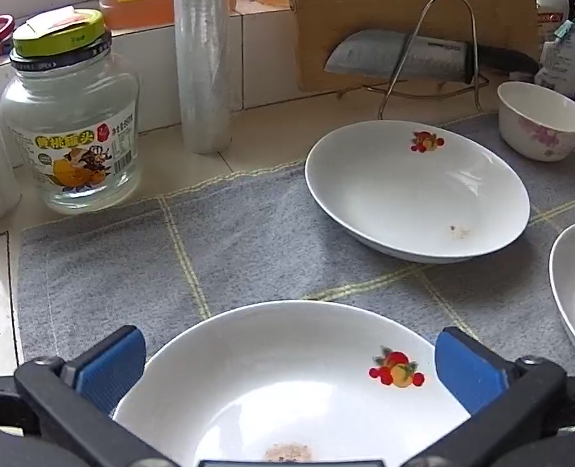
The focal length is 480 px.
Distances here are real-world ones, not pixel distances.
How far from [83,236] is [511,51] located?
493mm

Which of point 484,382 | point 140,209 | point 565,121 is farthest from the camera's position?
point 565,121

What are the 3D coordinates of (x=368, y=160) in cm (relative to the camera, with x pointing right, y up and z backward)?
(7.1, 6.4, -40.8)

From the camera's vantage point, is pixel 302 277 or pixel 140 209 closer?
pixel 302 277

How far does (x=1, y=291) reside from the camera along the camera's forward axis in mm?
295

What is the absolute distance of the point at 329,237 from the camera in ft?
1.124

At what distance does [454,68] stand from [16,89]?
0.425 m

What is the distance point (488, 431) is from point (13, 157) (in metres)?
0.450

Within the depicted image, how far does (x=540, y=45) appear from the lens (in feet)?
1.854

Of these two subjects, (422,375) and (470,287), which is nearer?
(422,375)

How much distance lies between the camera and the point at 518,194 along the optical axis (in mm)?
351

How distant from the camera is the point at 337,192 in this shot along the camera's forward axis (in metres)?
0.374

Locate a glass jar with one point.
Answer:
(71,124)

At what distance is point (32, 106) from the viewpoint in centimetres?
29.8

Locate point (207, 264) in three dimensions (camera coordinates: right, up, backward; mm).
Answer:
(-55, -21, -321)

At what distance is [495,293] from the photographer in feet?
1.019

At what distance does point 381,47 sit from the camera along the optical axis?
1.390 ft

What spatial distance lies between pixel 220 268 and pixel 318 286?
0.224 ft
